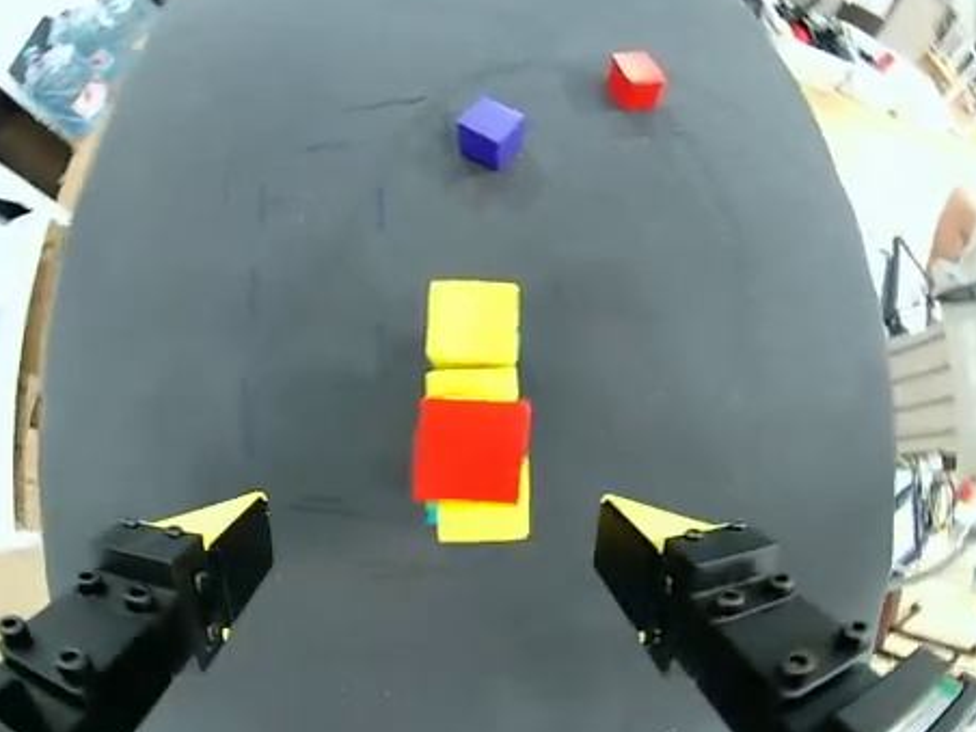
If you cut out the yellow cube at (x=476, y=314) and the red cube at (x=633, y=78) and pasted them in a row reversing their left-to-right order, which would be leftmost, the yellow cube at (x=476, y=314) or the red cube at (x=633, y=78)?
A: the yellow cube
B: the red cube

B

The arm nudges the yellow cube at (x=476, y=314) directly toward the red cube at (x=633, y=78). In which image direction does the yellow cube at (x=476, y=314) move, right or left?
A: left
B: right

B

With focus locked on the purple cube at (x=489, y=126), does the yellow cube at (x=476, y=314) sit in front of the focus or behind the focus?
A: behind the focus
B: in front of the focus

B

